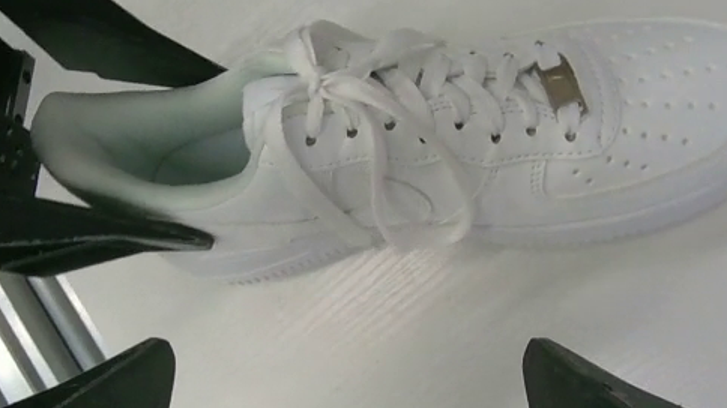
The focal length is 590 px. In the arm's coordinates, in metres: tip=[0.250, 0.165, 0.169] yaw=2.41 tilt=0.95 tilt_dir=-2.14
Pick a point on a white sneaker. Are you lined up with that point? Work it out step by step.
White sneaker: pixel (347, 143)
Going straight down, the gripper lands at: (418, 330)
Offset right in the image ≈ -0.013 m
Offset up in the image ≈ 0.070 m
Image right, in the arm's axes = (cos(yaw), sin(yaw)) = (cos(2.41), sin(2.41)) = (-0.744, 0.668)
Image up, in the arm's axes = (-sin(yaw), cos(yaw)) = (-0.668, -0.744)
Move = offset right · image right + offset up · image up = -0.013 · (-0.744, 0.668) + 0.070 · (-0.668, -0.744) = (-0.037, -0.061) m
New position = tip + move = (0.250, 0.165) + (-0.037, -0.061) = (0.213, 0.104) m
Distance to move = √((-0.037)² + (-0.061)²) = 0.071 m
Lined up (within 0.02 m)? 0.071 ≥ 0.02, so no
